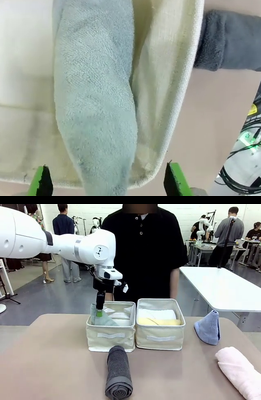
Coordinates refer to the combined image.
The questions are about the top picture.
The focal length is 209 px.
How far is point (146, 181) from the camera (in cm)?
20.3
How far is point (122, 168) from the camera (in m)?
0.148
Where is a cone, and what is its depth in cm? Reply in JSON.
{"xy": [94, 117], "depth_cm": 15.6}
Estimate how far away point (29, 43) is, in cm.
24.3
